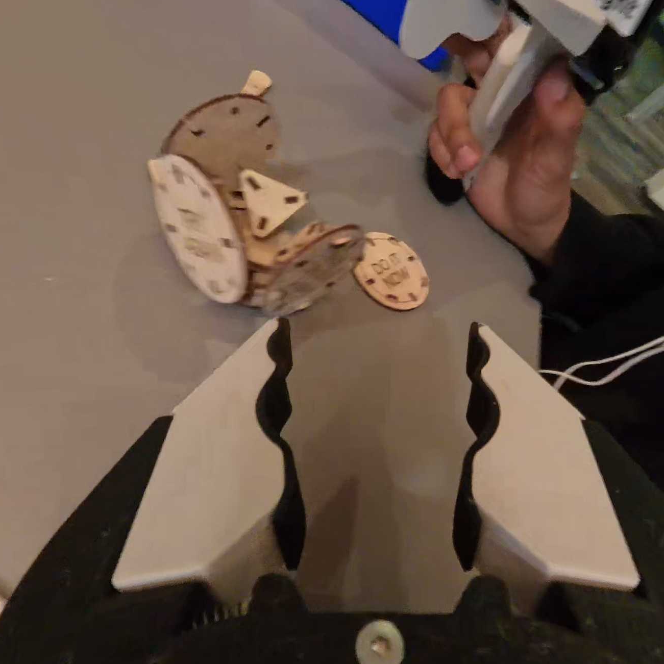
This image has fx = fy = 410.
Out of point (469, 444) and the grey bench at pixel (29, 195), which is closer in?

The grey bench at pixel (29, 195) is closer to the camera.

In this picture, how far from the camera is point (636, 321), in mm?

The depth is 261mm.

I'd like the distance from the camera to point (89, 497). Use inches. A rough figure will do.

About 3in.

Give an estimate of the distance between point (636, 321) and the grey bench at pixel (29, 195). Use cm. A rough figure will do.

34cm

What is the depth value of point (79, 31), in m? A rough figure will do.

Roughly 0.23m.

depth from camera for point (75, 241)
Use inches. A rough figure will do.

7in or so.

